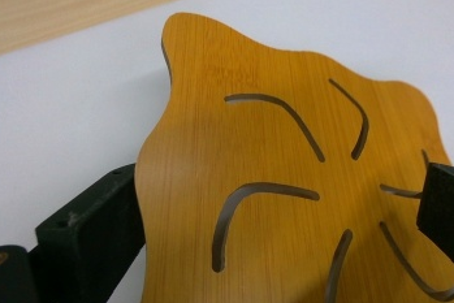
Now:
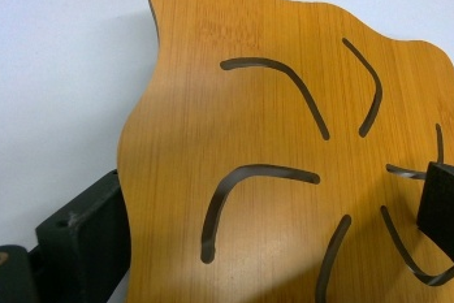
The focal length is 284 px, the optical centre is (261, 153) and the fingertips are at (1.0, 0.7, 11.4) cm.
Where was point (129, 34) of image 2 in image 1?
[143, 91]
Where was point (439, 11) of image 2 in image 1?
[411, 54]
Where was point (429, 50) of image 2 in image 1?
[406, 88]
